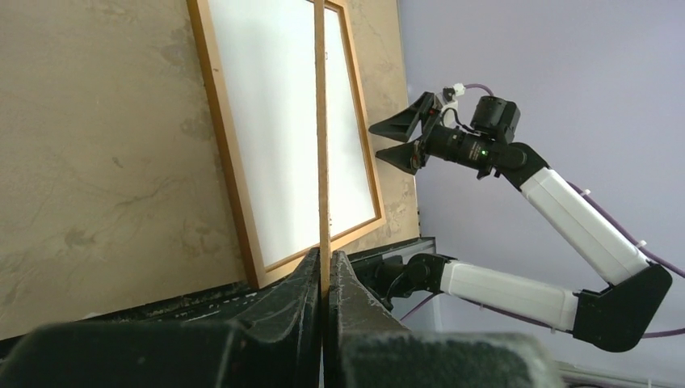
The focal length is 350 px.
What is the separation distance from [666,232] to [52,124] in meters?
0.930

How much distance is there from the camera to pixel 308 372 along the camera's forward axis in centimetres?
8.1

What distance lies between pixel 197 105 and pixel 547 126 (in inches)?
28.06

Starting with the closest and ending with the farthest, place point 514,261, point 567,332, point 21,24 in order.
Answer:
point 21,24, point 567,332, point 514,261

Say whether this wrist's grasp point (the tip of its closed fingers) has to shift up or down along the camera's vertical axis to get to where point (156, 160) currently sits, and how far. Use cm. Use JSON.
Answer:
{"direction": "up", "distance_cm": 6.3}

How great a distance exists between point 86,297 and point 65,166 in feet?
0.379

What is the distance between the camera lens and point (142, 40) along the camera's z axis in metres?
0.361

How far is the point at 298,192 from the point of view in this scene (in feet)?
1.738

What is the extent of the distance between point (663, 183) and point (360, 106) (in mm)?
591

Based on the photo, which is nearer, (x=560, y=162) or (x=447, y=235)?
(x=560, y=162)

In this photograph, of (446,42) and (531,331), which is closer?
(531,331)

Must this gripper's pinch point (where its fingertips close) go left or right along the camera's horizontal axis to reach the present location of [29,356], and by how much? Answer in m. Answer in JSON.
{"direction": "left", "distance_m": 0.021}

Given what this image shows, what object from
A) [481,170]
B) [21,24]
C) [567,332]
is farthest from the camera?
[481,170]

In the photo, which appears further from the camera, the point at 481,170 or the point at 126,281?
the point at 481,170

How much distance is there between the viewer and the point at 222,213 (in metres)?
0.420

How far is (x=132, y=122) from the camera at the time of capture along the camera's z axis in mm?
346

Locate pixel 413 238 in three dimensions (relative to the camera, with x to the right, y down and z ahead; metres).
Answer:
(0.157, 0.100, 0.838)

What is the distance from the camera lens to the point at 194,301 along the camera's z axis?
38.4 cm

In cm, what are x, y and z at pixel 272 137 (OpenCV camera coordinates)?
(-10.8, -8.6, 49.6)

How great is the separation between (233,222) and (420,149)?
0.341 metres

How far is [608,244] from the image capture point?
450 millimetres

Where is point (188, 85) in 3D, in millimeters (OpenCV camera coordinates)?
(-185, -130, 400)

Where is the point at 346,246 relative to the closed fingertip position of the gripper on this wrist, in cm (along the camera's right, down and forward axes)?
(0.5, 6.2, 46.6)

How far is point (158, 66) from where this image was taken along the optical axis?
1.222 feet

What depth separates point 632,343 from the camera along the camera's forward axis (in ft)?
1.364

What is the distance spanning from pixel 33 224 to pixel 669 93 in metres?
0.954

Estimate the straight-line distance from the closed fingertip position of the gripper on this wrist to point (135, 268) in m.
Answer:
0.277
